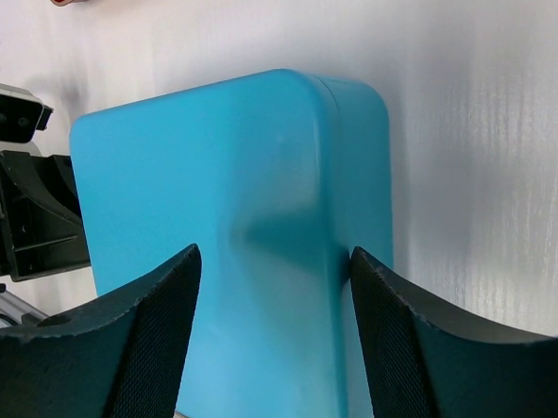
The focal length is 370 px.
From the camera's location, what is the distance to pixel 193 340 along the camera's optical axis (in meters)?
0.190

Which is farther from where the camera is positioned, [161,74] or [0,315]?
[0,315]

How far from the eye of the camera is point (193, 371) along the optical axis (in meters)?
0.195

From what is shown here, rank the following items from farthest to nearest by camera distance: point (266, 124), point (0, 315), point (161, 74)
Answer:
point (0, 315) → point (161, 74) → point (266, 124)

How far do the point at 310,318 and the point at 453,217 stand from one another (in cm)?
8.3

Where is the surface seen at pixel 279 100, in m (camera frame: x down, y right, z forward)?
(-0.040, 0.000, 0.137)

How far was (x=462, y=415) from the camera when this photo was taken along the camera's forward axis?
0.206 ft

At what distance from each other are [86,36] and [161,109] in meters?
0.218

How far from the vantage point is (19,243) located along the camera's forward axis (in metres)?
0.272

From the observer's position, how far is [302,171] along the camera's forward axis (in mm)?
135

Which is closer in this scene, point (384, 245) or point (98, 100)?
point (384, 245)

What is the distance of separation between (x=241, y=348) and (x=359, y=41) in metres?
0.158

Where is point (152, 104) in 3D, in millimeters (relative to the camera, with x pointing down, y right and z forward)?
(-50, -61, 178)

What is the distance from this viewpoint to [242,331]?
0.168 m

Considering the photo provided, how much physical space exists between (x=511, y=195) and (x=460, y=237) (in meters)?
0.028

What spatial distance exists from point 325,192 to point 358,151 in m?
0.029

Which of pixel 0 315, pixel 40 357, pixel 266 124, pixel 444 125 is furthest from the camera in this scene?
pixel 0 315

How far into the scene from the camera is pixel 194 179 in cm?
16.9

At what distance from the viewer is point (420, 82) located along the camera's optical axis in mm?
168

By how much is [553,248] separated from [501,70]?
0.076 m

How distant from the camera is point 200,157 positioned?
164 mm

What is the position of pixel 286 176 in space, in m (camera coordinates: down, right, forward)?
(-0.012, 0.003, 0.140)
